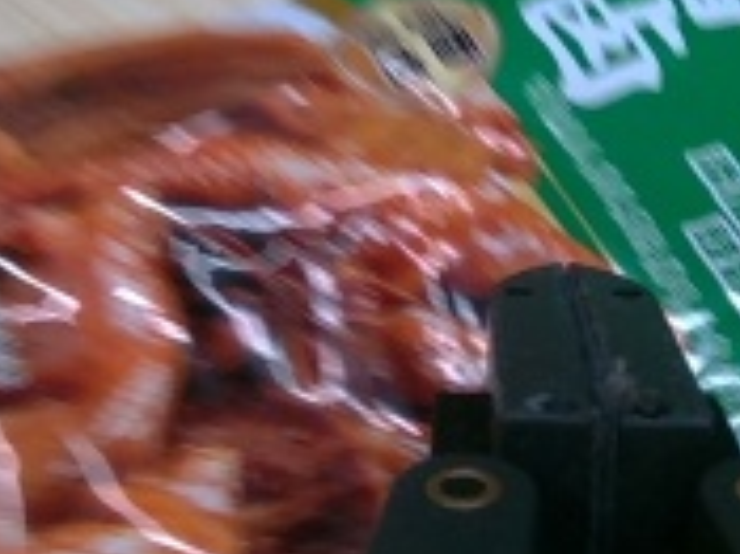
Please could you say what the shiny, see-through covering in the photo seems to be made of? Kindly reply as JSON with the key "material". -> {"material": "clear plastic"}
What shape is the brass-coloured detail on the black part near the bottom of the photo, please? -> A round ring
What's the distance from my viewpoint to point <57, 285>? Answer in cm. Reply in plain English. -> Point <57, 285> sits about 12.6 cm away.
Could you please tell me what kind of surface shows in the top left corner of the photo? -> A pale, light-coloured surface
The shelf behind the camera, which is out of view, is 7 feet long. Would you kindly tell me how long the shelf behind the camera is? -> The shelf behind the camera is 7 feet long.
